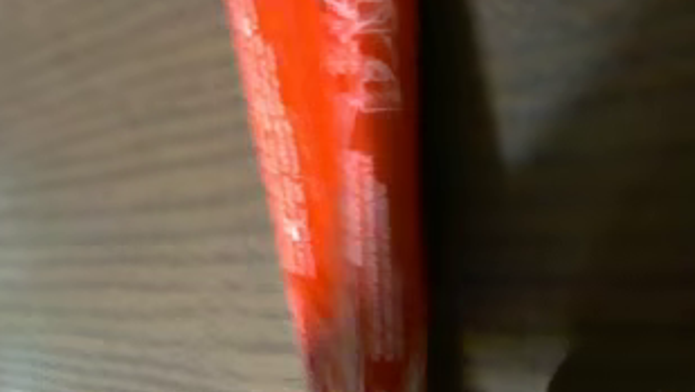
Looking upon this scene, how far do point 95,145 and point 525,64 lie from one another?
0.275 feet

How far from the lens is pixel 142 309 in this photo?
0.140 m

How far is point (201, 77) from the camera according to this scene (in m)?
0.112

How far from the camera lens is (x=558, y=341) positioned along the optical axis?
0.288 ft

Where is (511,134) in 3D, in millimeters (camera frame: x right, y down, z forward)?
(19, -7, 84)

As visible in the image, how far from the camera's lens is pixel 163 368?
0.466 ft

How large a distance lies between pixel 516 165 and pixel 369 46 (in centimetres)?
2.2

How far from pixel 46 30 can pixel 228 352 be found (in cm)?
6.5

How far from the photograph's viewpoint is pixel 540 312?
0.088 metres

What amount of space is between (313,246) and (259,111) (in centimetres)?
1.8

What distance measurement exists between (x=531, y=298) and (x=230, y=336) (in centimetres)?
5.8

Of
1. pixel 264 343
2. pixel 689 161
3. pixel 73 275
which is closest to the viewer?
pixel 689 161

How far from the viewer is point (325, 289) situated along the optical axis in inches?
3.57

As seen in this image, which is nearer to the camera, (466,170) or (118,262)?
(466,170)

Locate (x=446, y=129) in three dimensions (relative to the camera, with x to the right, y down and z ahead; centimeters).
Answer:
(1.2, -0.8, 9.0)

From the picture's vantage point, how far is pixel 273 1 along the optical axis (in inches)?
3.31

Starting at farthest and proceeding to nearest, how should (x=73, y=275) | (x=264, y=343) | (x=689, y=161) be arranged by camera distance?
1. (x=73, y=275)
2. (x=264, y=343)
3. (x=689, y=161)

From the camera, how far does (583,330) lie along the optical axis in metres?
0.085

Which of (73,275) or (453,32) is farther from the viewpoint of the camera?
(73,275)

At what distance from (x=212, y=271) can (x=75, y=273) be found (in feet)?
0.140

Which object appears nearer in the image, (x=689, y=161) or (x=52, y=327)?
(x=689, y=161)

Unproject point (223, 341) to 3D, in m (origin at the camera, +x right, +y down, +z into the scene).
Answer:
(-0.021, 0.025, 0.128)

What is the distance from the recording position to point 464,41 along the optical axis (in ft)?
0.278
